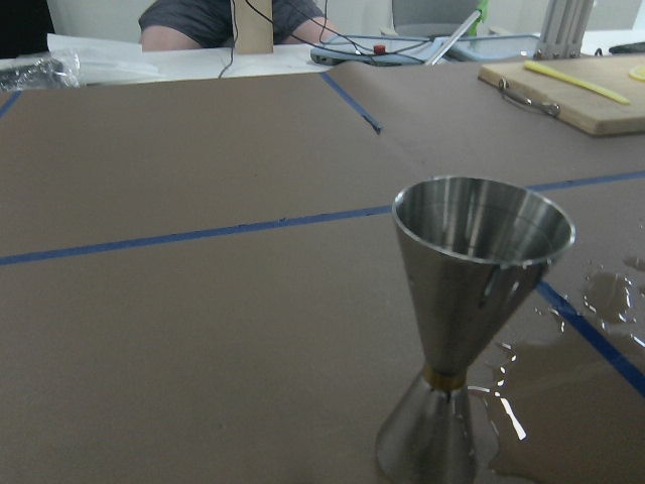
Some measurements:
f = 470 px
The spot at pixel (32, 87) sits 0.815m from the camera.
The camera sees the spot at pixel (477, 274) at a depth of 0.115m.
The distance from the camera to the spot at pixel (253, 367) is 0.234m.
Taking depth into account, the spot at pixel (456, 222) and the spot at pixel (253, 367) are 0.133m apart.
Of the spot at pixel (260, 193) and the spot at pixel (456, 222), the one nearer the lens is the spot at pixel (456, 222).
